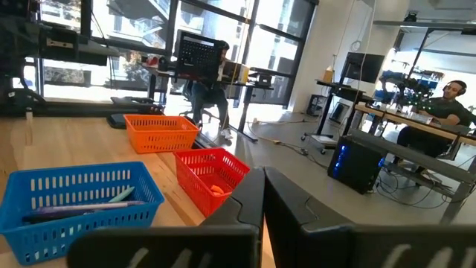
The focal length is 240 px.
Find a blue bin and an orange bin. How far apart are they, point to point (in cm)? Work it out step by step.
Blue bin: at (82, 184), depth ≈ 33.1 cm
Orange bin: at (159, 133), depth ≈ 52.7 cm
Offset across the image ≈ 8.3 cm
Depth offset = 52.7 − 33.1 = 19.6 cm
Straight-line distance = √(offset across the image² + depth offset²) = √(8.3² + 19.6²) = 21.3 cm
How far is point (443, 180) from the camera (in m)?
2.90
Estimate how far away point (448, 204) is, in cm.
282.4
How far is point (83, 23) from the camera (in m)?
1.26
